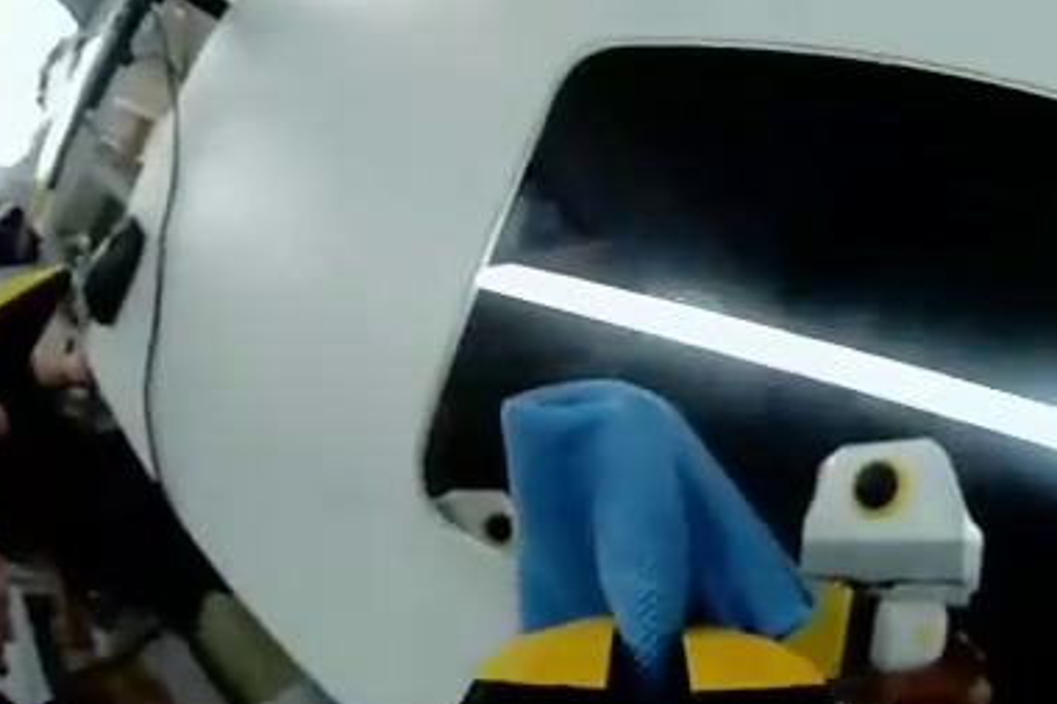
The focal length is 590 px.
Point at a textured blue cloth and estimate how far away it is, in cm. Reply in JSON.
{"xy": [641, 532], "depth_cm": 11.1}
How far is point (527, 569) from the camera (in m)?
0.124
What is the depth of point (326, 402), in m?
0.206
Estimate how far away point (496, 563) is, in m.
0.160
